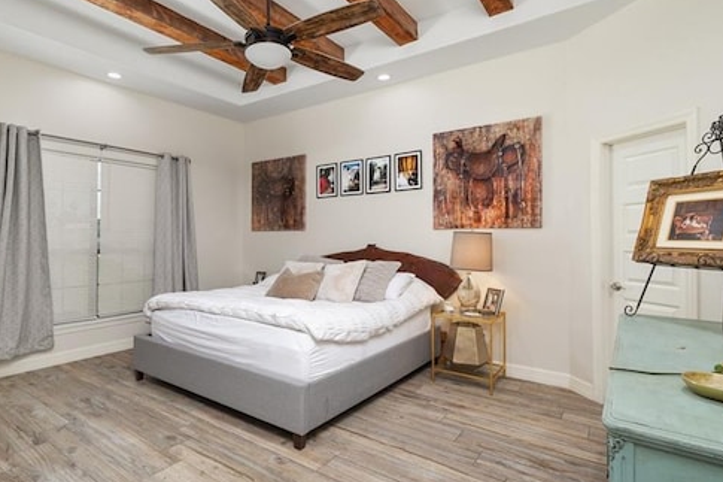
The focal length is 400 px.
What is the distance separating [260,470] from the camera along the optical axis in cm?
210

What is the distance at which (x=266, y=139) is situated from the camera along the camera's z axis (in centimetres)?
537

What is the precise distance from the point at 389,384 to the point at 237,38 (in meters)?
3.45

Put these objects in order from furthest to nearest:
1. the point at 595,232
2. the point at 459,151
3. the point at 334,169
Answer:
the point at 334,169, the point at 459,151, the point at 595,232

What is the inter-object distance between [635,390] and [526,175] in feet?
8.95

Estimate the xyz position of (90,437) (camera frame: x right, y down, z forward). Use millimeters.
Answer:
(-1677, 1212, 2298)

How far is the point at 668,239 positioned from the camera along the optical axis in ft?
6.84

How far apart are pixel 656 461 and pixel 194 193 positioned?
499 cm

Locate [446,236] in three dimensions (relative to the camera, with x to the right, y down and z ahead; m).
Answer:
(0.80, -0.05, 4.03)

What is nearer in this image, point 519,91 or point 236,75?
point 519,91

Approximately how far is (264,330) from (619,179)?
2.82 meters

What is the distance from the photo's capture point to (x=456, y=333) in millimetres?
3550

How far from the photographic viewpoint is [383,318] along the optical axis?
3.07 metres

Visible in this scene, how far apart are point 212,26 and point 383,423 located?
361cm

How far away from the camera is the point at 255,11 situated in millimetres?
3107

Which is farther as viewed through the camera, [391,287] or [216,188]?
[216,188]

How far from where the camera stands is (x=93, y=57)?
340 centimetres

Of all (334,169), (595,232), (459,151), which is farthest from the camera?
(334,169)

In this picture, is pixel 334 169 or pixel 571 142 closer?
pixel 571 142

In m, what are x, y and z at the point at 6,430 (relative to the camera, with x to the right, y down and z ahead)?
(-2.27, 1.21, 2.32)

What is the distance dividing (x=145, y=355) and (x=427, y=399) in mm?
2299

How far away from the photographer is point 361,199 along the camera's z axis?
4.55 m

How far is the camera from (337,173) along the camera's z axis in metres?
4.70
